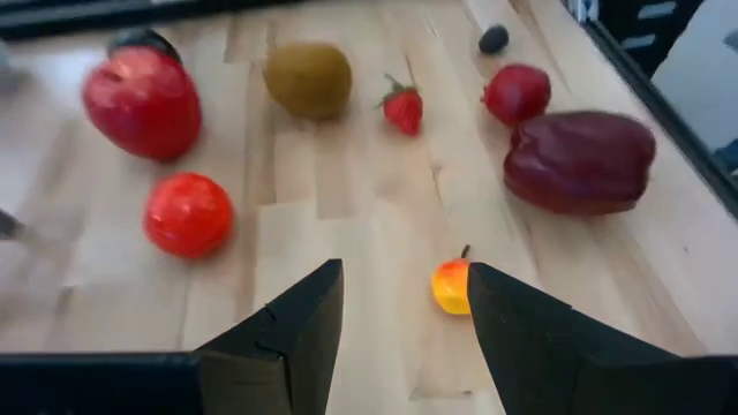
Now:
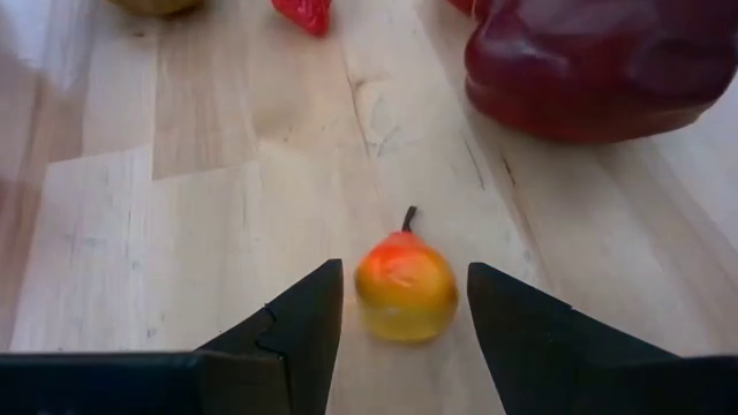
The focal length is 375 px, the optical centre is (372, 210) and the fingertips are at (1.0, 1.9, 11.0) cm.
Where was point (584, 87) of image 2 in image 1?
[569, 187]
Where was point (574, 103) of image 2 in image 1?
[564, 195]
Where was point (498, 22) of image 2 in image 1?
[523, 150]
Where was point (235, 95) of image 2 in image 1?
[362, 170]
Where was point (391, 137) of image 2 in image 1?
[457, 204]
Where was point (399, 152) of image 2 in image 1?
[461, 213]
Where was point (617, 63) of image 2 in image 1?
[585, 178]
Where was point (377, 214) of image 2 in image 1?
[448, 249]
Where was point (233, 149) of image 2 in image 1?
[362, 203]
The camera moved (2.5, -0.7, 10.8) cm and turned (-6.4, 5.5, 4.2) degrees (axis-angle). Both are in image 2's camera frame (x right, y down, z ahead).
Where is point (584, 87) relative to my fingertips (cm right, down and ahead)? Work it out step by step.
Same point in image 1: (569, 187)
Lens distortion: small
Without the rotation = (569, 187) rotated by (6.4, -5.5, -4.2) degrees = (524, 134)
Parallax in x = 524 - 584 = -60 px
Pixels from centre = 524 - 372 = 152 px
Depth = (focal length * move right - pixels from centre * move ahead) / parallax = (375 * 2.5 - 152 * 10.8) / (-60) = (937.5 - 1641.6) / (-60) = -704.1 / (-60) = 11.7 cm
Right of the camera = (x - centre x) * depth / focal length = (584 - 372) * 11.7 / 375 = 6.6 cm
Down from the camera = (y - centre y) * depth / focal length = (87 - 210) * 11.7 / 375 = -3.8 cm
Offset = (right, down, depth) - fingertips = (6.6, -3.8, 11.7) - (1.0, 1.9, 11.0) = (5.6, -5.7, 0.7) cm
Would closing now pinch that exact spot? no
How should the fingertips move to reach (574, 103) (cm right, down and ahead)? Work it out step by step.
Same point in image 1: (564, 195)
Lens distortion: small
Without the rotation = (564, 195) rotated by (6.4, -5.5, -4.2) degrees = (520, 142)
Parallax in x = 520 - 574 = -54 px
Pixels from centre = 520 - 372 = 148 px
Depth = (focal length * move right - pixels from centre * move ahead) / parallax = (375 * 2.5 - 148 * 10.8) / (-54) = (937.5 - 1598.4) / (-54) = -660.9 / (-54) = 12.2 cm
Right of the camera = (x - centre x) * depth / focal length = (574 - 372) * 12.2 / 375 = 6.6 cm
Down from the camera = (y - centre y) * depth / focal length = (103 - 210) * 12.2 / 375 = -3.5 cm
Offset = (right, down, depth) - fingertips = (6.6, -3.5, 12.2) - (1.0, 1.9, 11.0) = (5.6, -5.4, 1.2) cm
Would closing now pinch that exact spot? no
